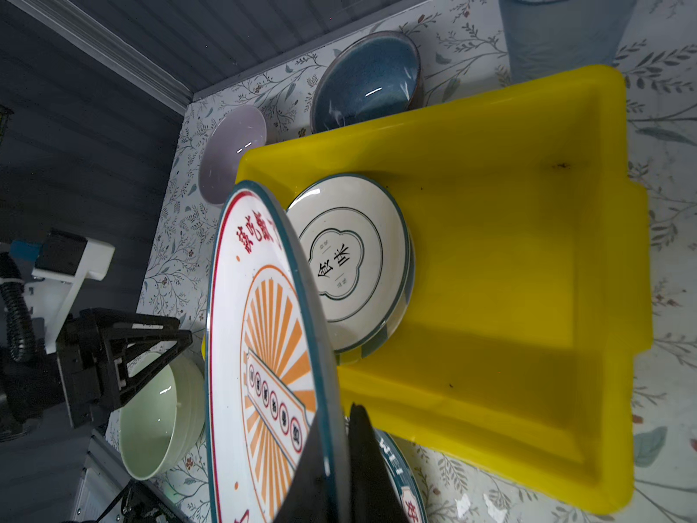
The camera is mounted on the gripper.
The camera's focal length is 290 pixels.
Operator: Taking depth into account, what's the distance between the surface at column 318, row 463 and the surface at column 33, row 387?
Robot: about 29.8 centimeters
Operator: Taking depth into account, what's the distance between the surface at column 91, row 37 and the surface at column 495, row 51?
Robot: about 73.3 centimeters
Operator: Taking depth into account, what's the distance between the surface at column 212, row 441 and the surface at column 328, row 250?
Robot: about 21.4 centimeters
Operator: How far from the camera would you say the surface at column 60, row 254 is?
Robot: about 23.9 centimeters
